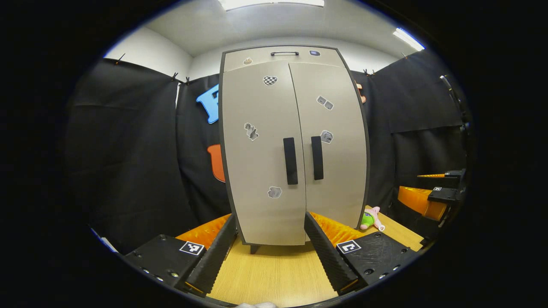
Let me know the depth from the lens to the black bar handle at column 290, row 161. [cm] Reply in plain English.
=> 39.1 centimetres from the camera.
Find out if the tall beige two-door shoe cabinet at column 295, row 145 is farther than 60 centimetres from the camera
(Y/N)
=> N
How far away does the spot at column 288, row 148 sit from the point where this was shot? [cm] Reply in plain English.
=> Close to 39.0 centimetres.
